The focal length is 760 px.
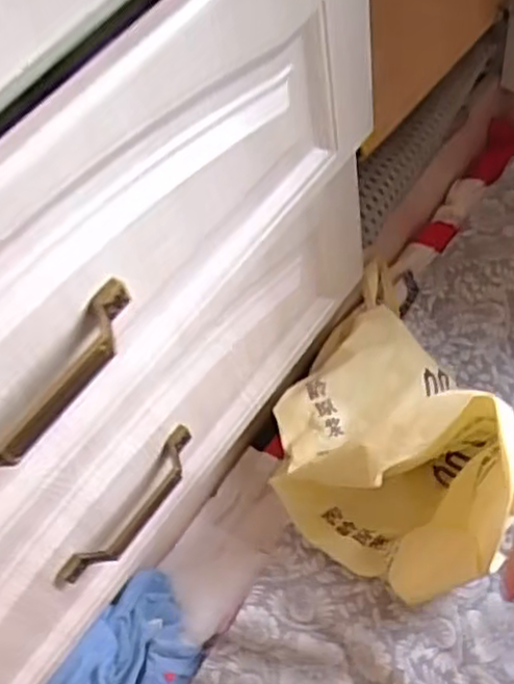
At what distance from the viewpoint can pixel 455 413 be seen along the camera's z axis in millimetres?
617

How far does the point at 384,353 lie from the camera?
835 millimetres

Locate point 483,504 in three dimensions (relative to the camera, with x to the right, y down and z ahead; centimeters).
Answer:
(20.2, 14.6, 64.3)

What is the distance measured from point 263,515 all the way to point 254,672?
174mm

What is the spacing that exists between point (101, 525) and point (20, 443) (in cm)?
21.5

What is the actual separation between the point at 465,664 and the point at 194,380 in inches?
14.90

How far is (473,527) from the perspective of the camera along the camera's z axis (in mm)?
638

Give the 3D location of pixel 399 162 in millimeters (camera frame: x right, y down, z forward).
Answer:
(171, -205, 909)

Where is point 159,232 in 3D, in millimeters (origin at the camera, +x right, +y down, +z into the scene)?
(-57, -66, 516)

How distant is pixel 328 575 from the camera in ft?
2.448

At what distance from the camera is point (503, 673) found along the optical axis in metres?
0.686

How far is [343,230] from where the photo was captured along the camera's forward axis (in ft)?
2.867

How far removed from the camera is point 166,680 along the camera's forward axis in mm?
734

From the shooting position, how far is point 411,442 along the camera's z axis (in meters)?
0.617

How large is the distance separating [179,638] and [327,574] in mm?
160

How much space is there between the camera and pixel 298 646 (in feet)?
2.326
